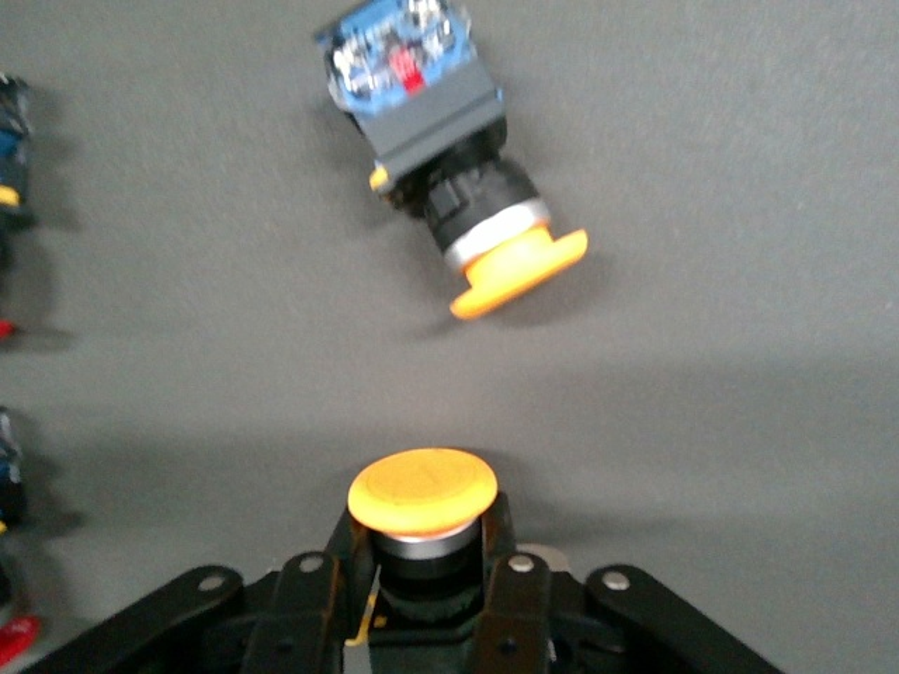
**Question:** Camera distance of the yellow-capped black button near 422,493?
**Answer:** 14.2 cm.

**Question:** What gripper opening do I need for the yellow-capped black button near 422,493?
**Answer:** 4.0 cm.

